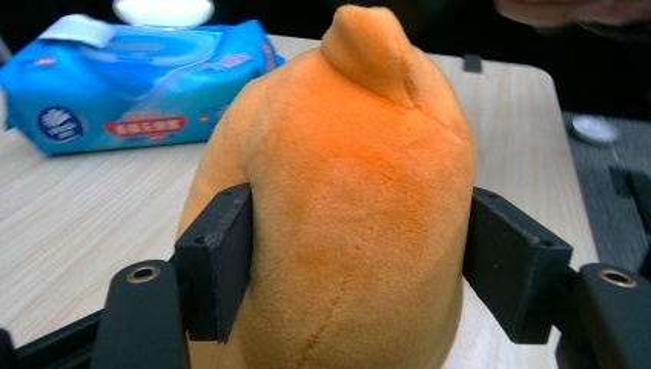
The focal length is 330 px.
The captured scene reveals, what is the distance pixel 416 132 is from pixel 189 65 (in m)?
0.232

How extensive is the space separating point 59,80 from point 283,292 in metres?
0.261

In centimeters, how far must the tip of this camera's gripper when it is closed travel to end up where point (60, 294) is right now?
17.7

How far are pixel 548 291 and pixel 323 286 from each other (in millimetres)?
48

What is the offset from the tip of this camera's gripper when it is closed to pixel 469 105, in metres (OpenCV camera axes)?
(0.130, -0.085, 0.209)

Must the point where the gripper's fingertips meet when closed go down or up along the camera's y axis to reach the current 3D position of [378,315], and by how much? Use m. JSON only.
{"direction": "down", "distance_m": 0.022}

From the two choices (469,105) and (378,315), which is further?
(469,105)

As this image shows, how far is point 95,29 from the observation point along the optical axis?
26.9 centimetres

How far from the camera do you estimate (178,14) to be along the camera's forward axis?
32.4cm

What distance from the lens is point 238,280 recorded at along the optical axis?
78 millimetres

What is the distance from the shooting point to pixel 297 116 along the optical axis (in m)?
0.084

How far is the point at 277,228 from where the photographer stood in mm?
81

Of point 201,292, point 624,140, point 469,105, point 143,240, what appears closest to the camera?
point 201,292

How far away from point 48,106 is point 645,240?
1.478 m

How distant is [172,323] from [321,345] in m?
0.036

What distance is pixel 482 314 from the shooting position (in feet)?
0.555

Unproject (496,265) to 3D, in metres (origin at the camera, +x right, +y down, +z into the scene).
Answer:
(0.041, 0.019, 0.079)

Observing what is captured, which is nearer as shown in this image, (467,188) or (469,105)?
(467,188)

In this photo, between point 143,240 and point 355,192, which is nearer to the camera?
point 355,192

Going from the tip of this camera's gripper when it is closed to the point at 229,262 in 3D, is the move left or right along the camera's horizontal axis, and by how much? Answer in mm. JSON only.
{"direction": "left", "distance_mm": 30}

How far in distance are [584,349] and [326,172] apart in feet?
0.200

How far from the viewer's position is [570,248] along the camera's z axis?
67mm

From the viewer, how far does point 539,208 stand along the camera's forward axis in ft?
0.728

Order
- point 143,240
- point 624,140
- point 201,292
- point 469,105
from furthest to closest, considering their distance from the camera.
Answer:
point 624,140, point 469,105, point 143,240, point 201,292

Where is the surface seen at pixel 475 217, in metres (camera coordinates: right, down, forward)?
(0.040, 0.009, 0.089)

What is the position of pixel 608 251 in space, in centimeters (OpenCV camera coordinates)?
(87.5, 20.5, 102.1)

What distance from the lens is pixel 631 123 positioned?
59.51 inches
